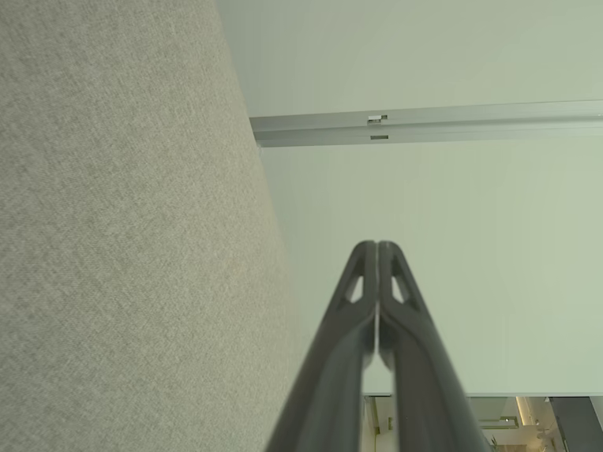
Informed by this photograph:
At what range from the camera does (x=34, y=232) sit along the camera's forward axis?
168 mm

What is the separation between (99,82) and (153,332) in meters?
0.135

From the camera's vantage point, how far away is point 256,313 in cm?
38.3

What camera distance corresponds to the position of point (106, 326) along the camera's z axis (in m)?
0.202

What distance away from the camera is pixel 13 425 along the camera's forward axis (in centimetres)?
15.9

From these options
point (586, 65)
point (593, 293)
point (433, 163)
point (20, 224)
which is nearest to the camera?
point (20, 224)

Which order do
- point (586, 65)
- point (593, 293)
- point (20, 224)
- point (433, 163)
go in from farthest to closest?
point (593, 293)
point (433, 163)
point (586, 65)
point (20, 224)

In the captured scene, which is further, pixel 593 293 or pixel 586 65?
pixel 593 293

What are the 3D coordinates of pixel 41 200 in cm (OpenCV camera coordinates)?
(-10.4, -1.0, 17.1)

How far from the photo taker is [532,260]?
831mm

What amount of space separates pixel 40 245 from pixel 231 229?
17.2cm

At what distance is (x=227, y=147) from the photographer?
0.336 metres

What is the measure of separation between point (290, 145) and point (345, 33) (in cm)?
23.4

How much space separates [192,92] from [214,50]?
0.199 ft

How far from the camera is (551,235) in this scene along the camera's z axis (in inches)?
30.68

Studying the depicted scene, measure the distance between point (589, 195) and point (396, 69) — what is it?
18.78 inches

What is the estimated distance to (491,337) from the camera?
1.012 meters

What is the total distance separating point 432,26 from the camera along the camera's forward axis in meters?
0.589

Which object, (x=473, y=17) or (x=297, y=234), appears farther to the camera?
(x=297, y=234)

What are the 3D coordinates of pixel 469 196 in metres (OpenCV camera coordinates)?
(0.348, -0.062, 0.767)

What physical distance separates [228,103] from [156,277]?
0.169 m

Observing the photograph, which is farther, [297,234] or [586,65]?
[297,234]

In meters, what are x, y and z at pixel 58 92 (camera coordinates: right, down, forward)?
(-0.102, -0.057, 0.179)
